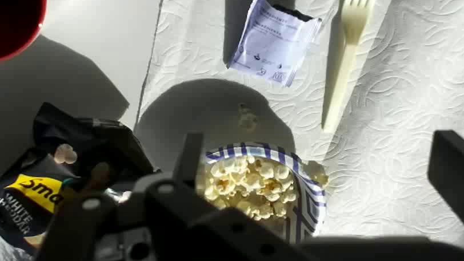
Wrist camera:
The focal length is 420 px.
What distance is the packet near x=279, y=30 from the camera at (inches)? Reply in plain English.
Roughly 13.7 in from the viewpoint.

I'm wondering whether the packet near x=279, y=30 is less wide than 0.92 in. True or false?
false

